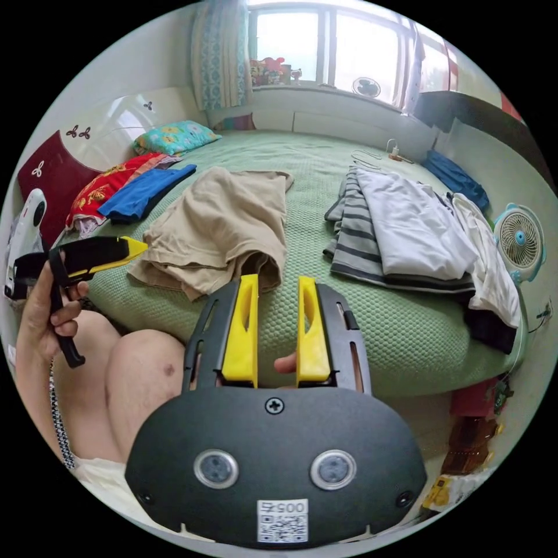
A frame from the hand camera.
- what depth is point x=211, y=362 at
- 6.1 cm.
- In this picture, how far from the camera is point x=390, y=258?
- 18.2 cm.
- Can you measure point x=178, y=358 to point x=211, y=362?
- 15.4 cm.
